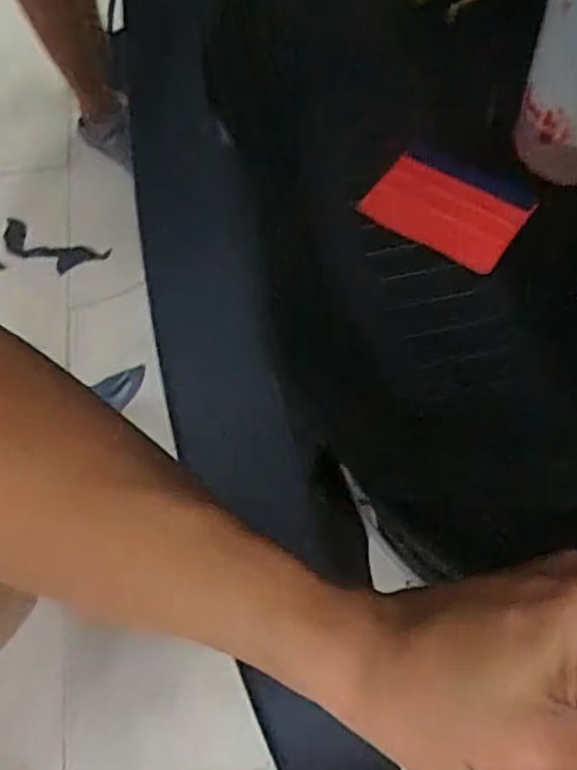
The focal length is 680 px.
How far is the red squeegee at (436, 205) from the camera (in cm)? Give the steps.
Edge pixels: (383, 174), (515, 237)
Real size: about 9.5 cm
Size in pixels = sqrt((515 - 383)^2 + (237 - 174)^2) = 146 px
Depth = focal length * real size / size in pixels = 680 * 9.5 / 146 = 44.2 cm
